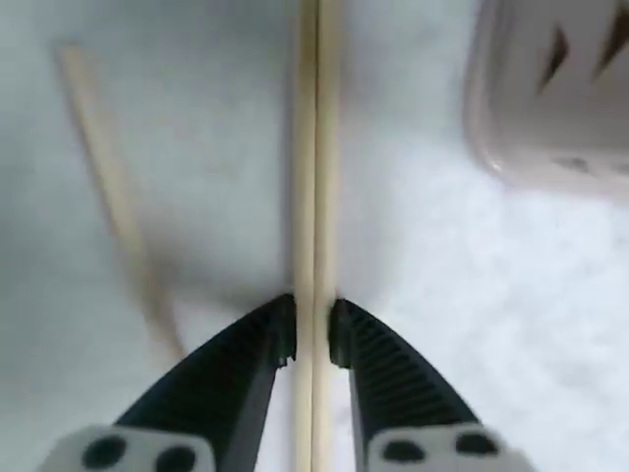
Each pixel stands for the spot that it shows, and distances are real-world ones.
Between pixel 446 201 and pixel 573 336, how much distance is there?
0.201 ft

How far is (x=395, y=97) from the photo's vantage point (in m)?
0.120

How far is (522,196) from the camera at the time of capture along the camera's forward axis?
5.03 inches

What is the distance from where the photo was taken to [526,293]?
136 mm

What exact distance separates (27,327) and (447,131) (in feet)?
0.435

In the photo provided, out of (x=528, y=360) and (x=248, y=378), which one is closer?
(x=248, y=378)

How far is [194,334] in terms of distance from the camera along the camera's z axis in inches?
5.25

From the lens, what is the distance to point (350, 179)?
12.6 centimetres

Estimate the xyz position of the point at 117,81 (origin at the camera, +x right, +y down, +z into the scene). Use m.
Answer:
(-0.053, -0.040, 0.114)

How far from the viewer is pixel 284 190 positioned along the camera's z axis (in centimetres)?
12.5

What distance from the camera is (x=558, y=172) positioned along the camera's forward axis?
12.3 cm

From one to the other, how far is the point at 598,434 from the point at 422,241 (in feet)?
0.305

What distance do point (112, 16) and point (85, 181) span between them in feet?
0.140

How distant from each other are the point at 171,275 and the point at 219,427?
56 millimetres

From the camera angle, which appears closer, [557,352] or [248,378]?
[248,378]

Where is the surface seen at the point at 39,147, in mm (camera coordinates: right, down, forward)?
(-75, -24, 117)

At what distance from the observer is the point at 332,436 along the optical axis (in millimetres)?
143

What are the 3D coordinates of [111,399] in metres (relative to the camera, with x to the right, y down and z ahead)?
(-0.065, 0.050, 0.137)

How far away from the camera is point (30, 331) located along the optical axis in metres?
0.129

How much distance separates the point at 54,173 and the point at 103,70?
31 millimetres
